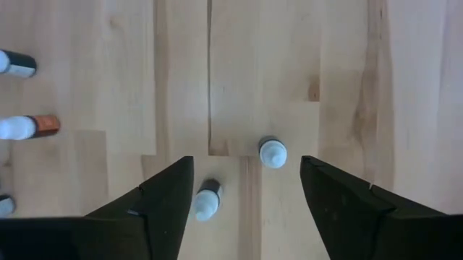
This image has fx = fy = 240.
Tell me how much farther the gripper must advance to line up with the small bottle at pixel 22,127. Roughly is fine. 6 cm.
Estimate the left/right move needed to align the gripper with the small bottle at pixel 22,127. Roughly is fine. 16 cm left.
